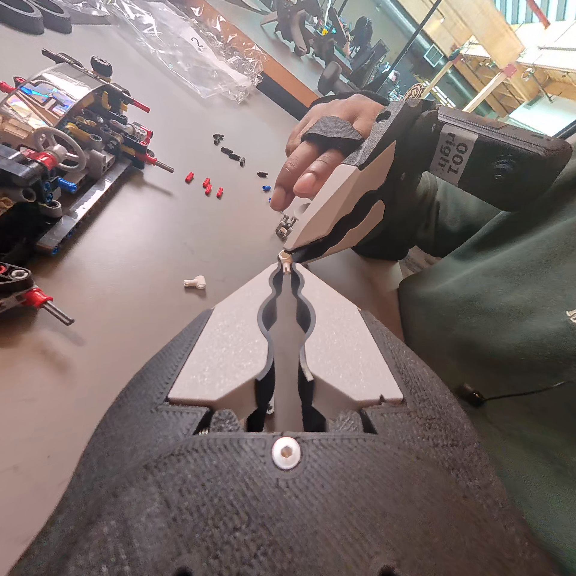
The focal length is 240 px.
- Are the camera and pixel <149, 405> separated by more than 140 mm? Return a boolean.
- False
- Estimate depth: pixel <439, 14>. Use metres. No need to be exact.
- The camera is 4.07 m from pixel <439, 14>.
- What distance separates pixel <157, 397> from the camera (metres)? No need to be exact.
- Estimated at 0.06 m.
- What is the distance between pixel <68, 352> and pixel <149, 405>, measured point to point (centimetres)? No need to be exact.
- roughly 10 cm
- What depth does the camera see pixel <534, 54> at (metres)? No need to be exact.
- I'd say 4.17 m.
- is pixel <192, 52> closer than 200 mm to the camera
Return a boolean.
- False
